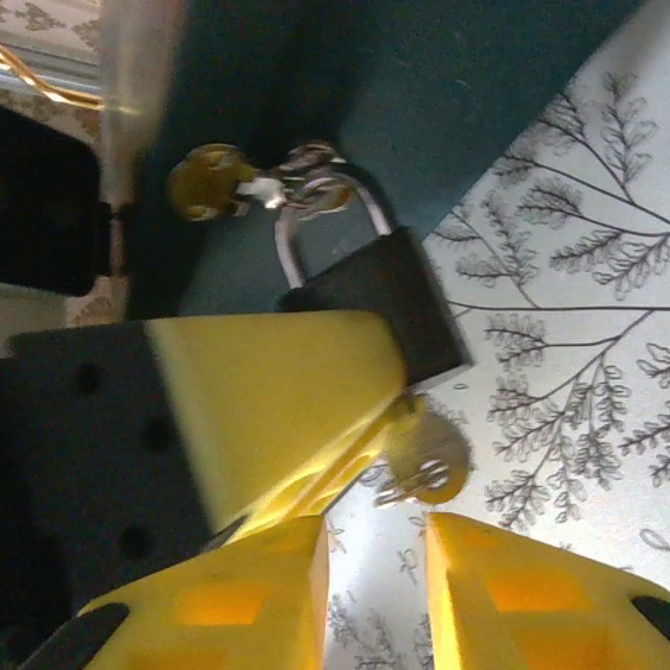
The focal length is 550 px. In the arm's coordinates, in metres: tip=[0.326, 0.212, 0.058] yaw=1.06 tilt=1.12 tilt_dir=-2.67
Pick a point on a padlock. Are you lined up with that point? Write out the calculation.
Padlock: pixel (388, 279)
Spot straight below the gripper: (562, 507)
Gap right in the image: about 0.001 m
Gap up in the image: about 0.046 m
Image right, in the arm's axes = (cos(yaw), sin(yaw)) = (cos(1.06), sin(1.06)) = (0.489, 0.872)
Image up, in the arm's axes = (-sin(yaw), cos(yaw)) = (-0.872, 0.489)
Move = gap right * image right + gap up * image up = 0.001 * (0.489, 0.872) + 0.046 * (-0.872, 0.489) = (-0.040, 0.023) m
Goal = tip + move = (0.326, 0.212) + (-0.040, 0.023) = (0.286, 0.235) m
Distance to move = sqrt((-0.040)^2 + 0.023^2) = 0.046 m
Lined up (within 0.02 m)? 0.046 >= 0.02, so no
